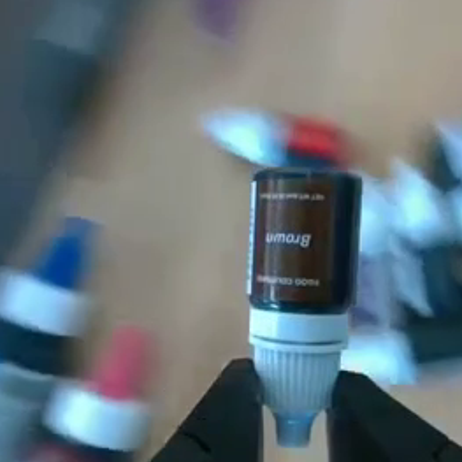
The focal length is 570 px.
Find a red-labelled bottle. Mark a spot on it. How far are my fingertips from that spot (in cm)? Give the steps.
Where the fingertips would meet: at (307, 391), depth ≈ 11.0 cm
Red-labelled bottle: at (95, 420), depth ≈ 18.2 cm
Forward = object depth − fingertip depth = 18.2 − 11.0 = 7.2 cm
Right of the fingertips ≈ -6.1 cm
Down from the fingertips ≈ 2.2 cm
Total distance = √(forward² + right² + down²) = √(7.2² + (-6.1)² + 2.2²) = 9.7 cm
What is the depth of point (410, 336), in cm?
17.7
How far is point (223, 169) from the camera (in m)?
0.206
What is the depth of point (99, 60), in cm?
21.7
